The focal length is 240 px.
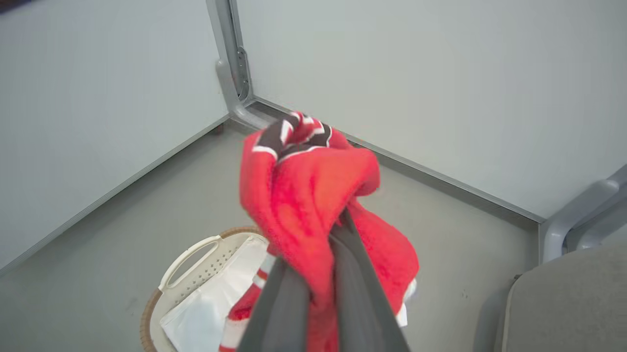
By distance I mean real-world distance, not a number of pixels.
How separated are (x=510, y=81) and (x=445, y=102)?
0.118m

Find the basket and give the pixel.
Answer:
[196,259]

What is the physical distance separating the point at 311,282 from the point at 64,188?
651 mm

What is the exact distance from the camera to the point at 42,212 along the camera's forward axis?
0.456 metres

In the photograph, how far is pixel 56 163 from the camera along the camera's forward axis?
1.452ft

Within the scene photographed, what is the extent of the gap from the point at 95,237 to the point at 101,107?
325 millimetres

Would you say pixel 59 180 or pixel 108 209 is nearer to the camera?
pixel 59 180

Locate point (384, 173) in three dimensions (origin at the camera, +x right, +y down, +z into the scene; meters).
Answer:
(0.220, -0.005, 0.735)

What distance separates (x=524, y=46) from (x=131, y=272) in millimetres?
888

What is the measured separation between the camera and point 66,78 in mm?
402

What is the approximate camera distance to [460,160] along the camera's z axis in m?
0.584

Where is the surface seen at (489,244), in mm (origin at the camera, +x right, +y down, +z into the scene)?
(440, 174, 590)

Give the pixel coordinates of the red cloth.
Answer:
[303, 196]

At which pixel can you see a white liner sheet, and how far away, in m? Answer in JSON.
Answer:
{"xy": [210, 308], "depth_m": 0.412}

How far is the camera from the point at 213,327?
0.398 meters

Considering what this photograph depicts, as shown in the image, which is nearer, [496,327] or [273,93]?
[496,327]

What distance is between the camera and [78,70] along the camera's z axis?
411 millimetres

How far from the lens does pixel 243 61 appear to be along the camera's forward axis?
30.17 inches

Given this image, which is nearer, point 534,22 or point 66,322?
point 534,22

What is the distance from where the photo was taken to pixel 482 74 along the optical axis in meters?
0.452
